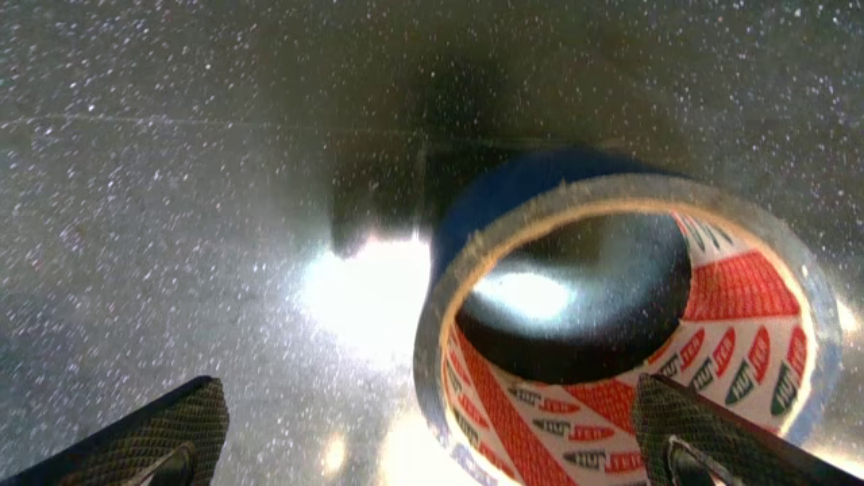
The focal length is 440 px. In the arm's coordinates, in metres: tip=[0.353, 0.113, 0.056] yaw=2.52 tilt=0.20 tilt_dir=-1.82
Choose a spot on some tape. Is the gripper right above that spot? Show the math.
Tape: pixel (529, 432)
Spot straight below the gripper: (430, 382)
Gap right in the image ≈ 0.027 m
Gap up in the image ≈ -0.030 m
Image right, in the arm's axes = (cos(yaw), sin(yaw)) = (cos(2.52), sin(2.52)) = (-0.813, 0.582)
Image up, in the arm's axes = (-sin(yaw), cos(yaw)) = (-0.582, -0.813)
Move = gap right × image right + gap up × image up = 0.027 × (-0.813, 0.582) + (-0.030) × (-0.582, -0.813) = (-0.004, 0.040) m
Target = tip + move = (0.353, 0.113) + (-0.004, 0.040) = (0.349, 0.153) m
Length of the move = √((-0.004)² + 0.040²) = 0.040 m
Lined up (within 0.02 m)? 0.040 ≥ 0.02, so no
